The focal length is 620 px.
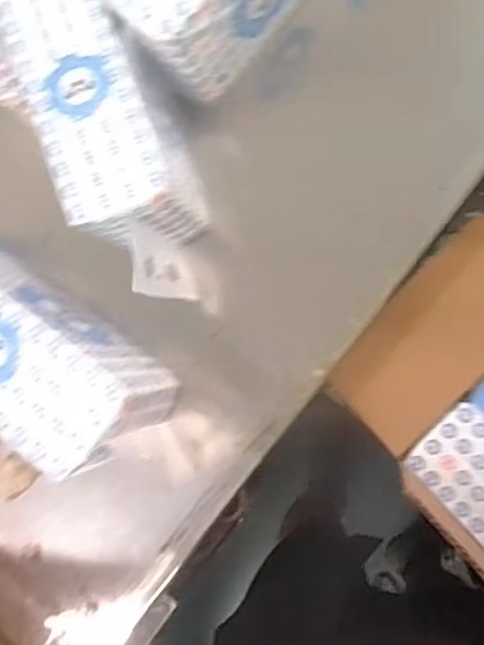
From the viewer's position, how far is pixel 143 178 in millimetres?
520

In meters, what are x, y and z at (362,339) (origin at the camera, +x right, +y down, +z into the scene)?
(0.133, 0.016, 0.664)

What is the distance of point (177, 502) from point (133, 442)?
110 millimetres

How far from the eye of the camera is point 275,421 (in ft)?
2.09

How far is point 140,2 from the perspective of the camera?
1.742ft

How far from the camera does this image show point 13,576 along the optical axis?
0.69 m

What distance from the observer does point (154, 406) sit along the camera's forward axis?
60.4 cm

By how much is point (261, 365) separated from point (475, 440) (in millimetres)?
231

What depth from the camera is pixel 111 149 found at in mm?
531

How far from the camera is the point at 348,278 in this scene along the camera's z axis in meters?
0.65

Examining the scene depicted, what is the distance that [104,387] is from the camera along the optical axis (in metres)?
0.51

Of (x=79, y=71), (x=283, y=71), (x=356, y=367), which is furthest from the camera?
(x=283, y=71)

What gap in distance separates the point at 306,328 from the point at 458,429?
0.604 feet

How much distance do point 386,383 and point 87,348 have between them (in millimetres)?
303

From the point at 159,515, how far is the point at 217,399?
12.5 cm

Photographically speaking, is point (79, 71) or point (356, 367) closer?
point (79, 71)

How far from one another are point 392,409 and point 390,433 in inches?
0.94

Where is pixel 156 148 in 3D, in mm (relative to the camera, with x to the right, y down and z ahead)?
(-71, -151, 529)

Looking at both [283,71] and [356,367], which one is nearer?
[356,367]

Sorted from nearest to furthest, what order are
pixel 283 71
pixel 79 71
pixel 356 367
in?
1. pixel 79 71
2. pixel 356 367
3. pixel 283 71

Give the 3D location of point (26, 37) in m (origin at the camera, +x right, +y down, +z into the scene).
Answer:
(-0.188, -0.254, 0.548)

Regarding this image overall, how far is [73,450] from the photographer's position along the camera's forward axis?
1.723 feet
